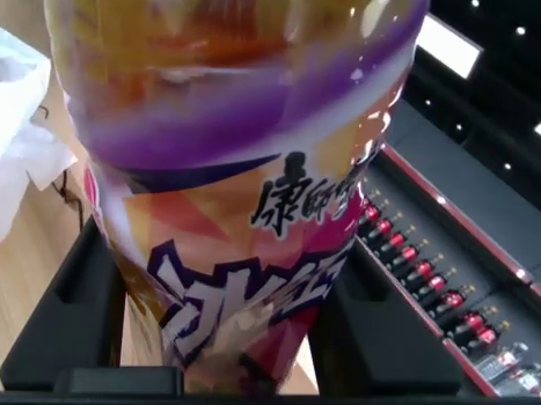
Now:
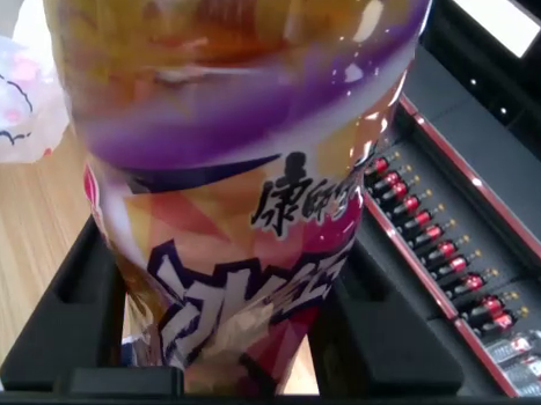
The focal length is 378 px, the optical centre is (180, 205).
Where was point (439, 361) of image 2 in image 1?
on the gripper
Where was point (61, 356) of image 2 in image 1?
on the gripper
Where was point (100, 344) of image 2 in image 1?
on the gripper
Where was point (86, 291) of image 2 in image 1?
on the gripper
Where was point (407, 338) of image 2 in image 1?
on the gripper
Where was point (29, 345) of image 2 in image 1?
on the gripper
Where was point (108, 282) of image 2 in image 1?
on the gripper
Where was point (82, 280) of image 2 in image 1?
on the gripper
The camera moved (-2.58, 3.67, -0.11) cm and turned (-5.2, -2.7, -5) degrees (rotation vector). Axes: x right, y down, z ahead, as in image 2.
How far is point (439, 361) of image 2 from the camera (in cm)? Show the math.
In image 1: it moves with the camera, so can't triangulate
Depth ≈ 6.8 cm
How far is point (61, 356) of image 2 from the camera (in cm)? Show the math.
In image 1: it moves with the camera, so can't triangulate
Depth ≈ 6.8 cm
